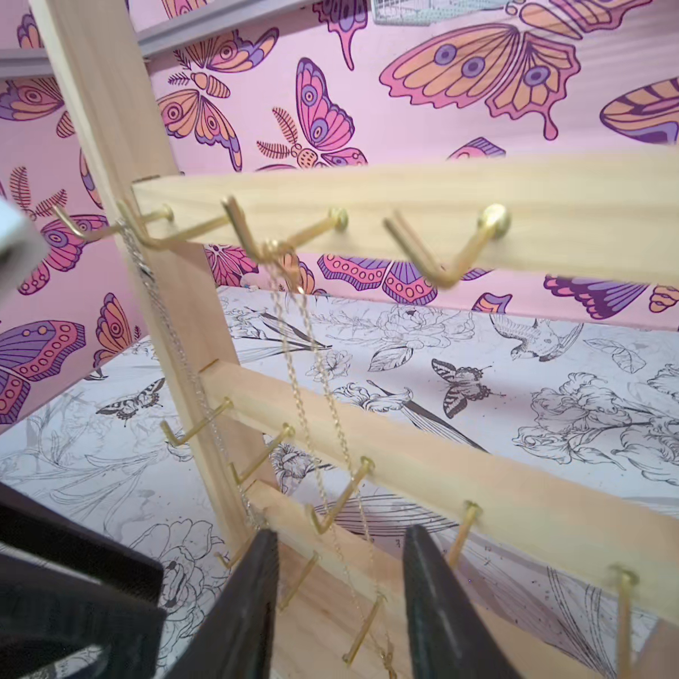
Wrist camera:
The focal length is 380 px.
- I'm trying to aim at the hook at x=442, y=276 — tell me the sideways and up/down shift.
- 2.2 cm right, 6.1 cm up
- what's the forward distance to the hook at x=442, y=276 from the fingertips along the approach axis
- about 1.8 cm
